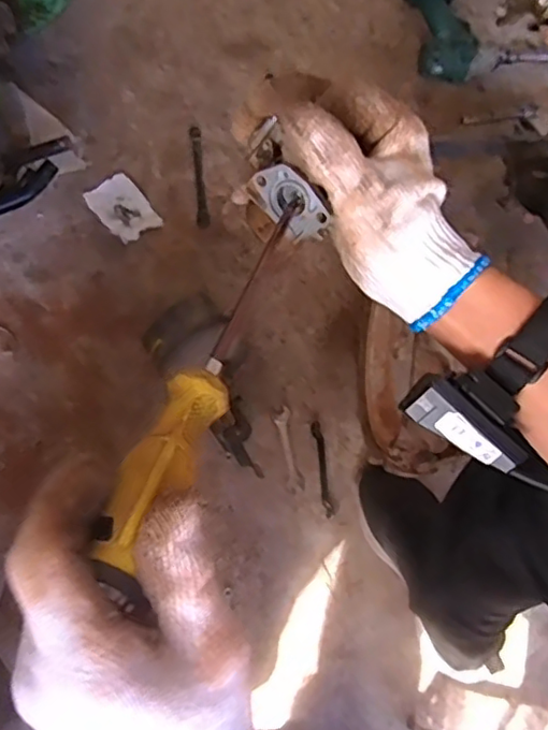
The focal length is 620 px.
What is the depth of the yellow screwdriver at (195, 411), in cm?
28.8
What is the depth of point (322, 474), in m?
0.87
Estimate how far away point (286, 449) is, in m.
0.88
